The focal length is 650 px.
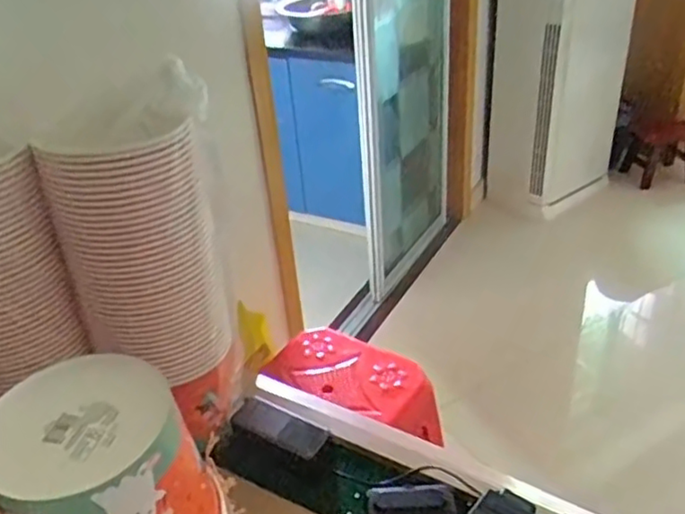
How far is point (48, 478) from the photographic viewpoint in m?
0.410

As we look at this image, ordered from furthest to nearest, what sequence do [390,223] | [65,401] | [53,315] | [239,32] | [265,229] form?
[390,223]
[265,229]
[239,32]
[53,315]
[65,401]

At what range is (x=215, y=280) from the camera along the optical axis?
2.647 feet

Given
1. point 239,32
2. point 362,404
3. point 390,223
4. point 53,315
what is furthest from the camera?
point 390,223

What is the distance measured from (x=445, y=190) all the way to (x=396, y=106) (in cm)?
56.2

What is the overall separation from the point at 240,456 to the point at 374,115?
5.418 ft

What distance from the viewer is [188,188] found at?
0.703 m

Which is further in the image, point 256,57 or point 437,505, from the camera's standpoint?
point 256,57

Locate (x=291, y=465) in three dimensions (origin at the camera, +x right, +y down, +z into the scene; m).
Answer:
(-0.063, 0.255, 0.796)

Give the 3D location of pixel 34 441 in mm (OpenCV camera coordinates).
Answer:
(-210, 126, 443)

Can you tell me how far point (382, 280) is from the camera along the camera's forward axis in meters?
2.407

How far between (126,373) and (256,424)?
1.226ft

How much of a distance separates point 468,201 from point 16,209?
243.6cm

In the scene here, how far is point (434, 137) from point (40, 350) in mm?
2190

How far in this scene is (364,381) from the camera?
118.3cm

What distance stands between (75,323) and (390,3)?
1783 millimetres

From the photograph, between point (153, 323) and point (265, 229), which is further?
point (265, 229)

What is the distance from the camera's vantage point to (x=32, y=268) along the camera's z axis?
0.706m

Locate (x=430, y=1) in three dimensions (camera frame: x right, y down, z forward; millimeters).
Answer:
(352, -1022, 2599)

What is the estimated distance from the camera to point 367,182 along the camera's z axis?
2.379 metres

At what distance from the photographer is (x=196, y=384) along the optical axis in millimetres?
800

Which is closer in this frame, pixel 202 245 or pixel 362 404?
pixel 202 245

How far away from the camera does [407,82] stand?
2386mm
